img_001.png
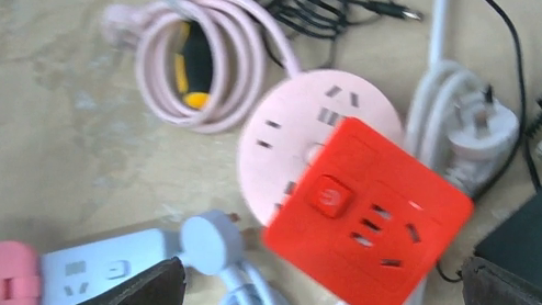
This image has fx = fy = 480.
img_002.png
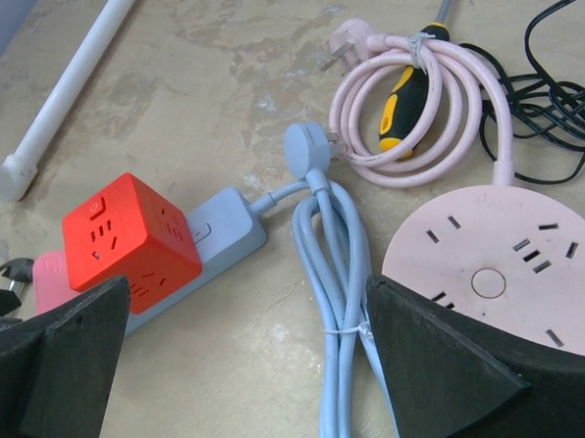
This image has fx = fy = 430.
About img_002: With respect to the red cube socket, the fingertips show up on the right side of the frame.
